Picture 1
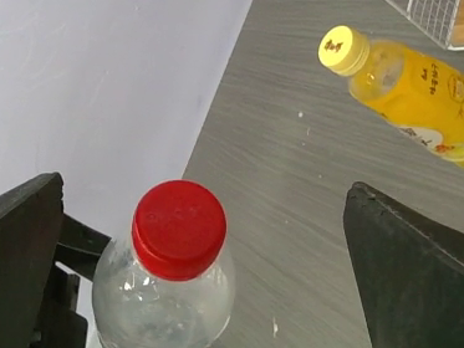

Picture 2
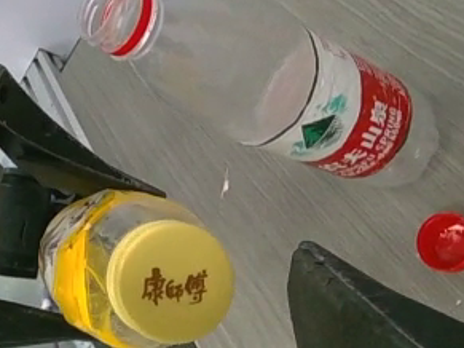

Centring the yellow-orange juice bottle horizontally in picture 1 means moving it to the left.
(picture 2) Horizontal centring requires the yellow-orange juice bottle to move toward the right.
